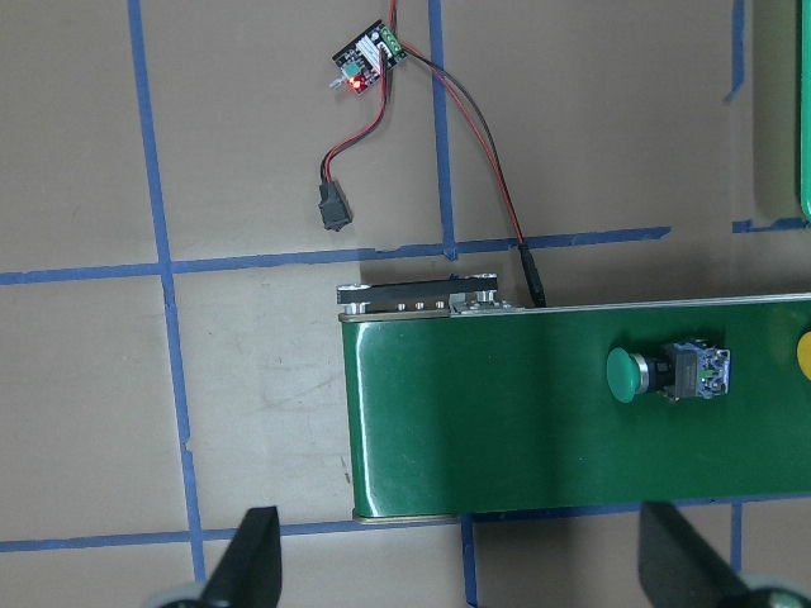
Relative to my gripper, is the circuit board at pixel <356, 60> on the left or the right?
Pretty sure it's left.

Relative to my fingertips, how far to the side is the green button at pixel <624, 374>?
Just about 13.7 cm right.

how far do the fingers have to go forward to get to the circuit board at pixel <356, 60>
About 33.6 cm, forward only.

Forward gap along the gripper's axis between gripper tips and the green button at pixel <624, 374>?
25.4 cm along the approach axis.

